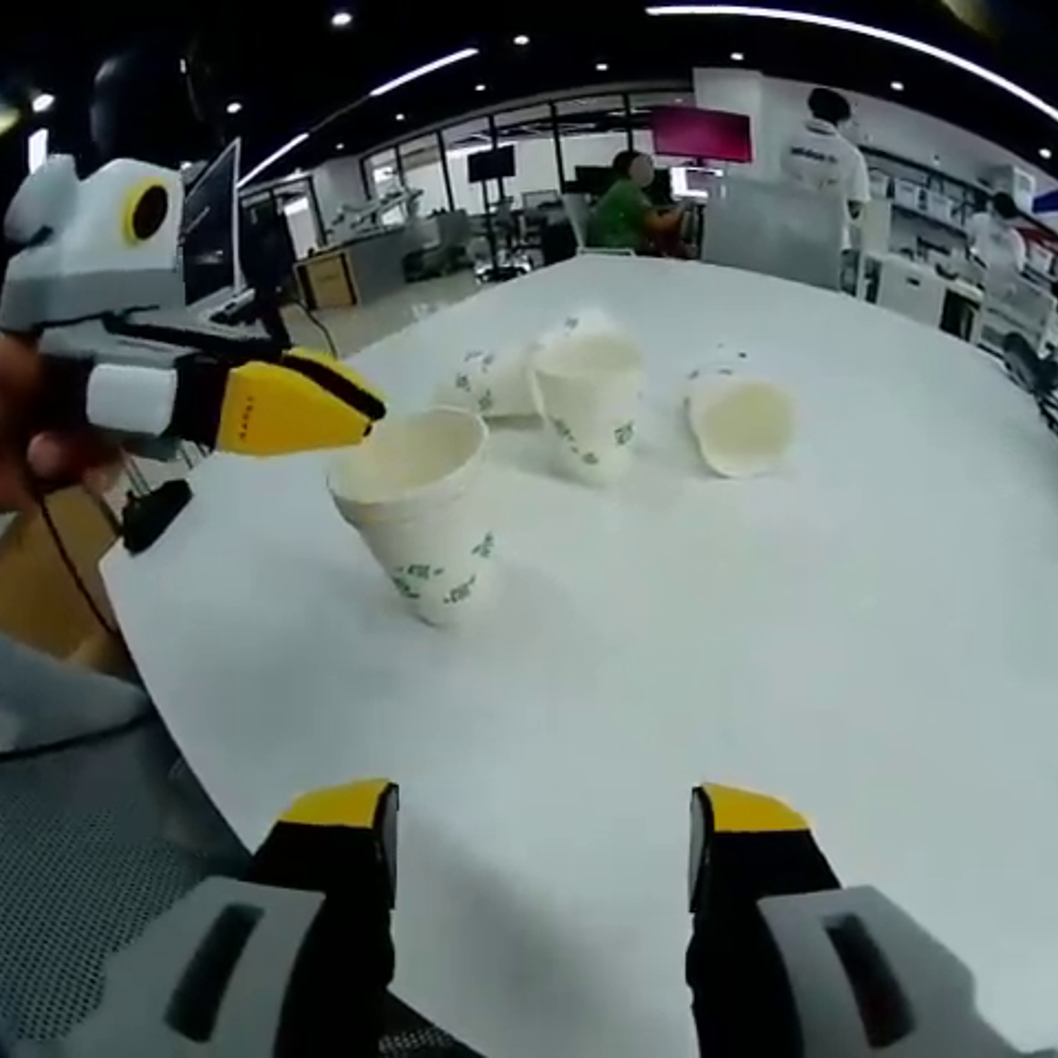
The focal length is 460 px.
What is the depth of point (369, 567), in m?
0.28
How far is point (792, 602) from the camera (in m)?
0.23
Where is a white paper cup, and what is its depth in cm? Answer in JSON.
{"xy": [422, 534], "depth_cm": 19.0}
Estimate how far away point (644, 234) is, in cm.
173.9
